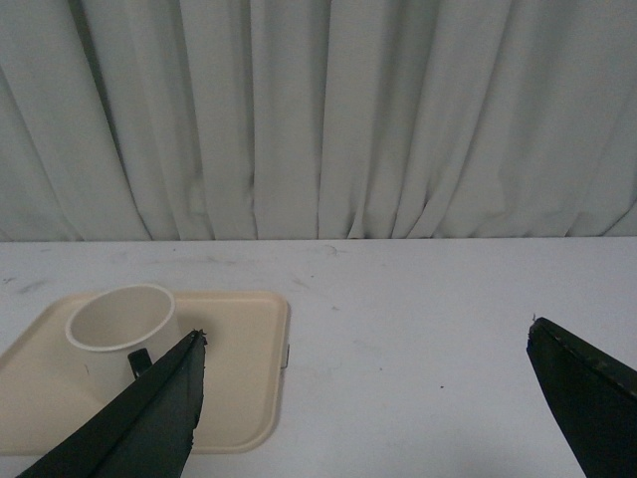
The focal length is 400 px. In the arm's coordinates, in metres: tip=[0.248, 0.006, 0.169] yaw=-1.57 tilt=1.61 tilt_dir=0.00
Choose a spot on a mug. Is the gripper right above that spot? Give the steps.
Mug: at (120, 333)
Going straight down, the gripper lands: below the picture
Error right in the picture: about -0.227 m
Error up in the picture: about 0.257 m
Picture right, in the arm's axes = (cos(yaw), sin(yaw)) = (cos(-1.57), sin(-1.57)) = (0.001, -1.000)
Picture up, in the arm's axes = (-sin(yaw), cos(yaw)) = (1.000, 0.001)
Move = error right * picture right + error up * picture up = -0.227 * (0.001, -1.000) + 0.257 * (1.000, 0.001) = (0.257, 0.227) m
Target = tip + move = (0.248, 0.006) + (0.257, 0.227) = (0.505, 0.233) m
Distance to move = sqrt(0.257^2 + 0.227^2) = 0.343 m
Lined up (within 0.02 m)? 0.343 >= 0.02, so no
